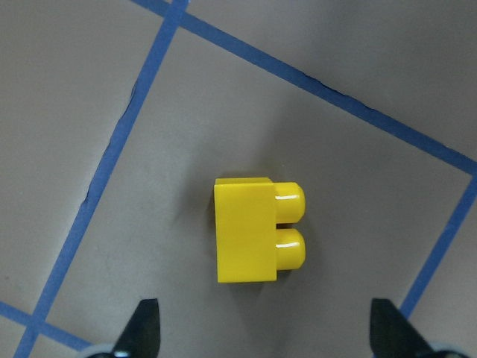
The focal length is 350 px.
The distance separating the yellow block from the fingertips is 2.1 inches.
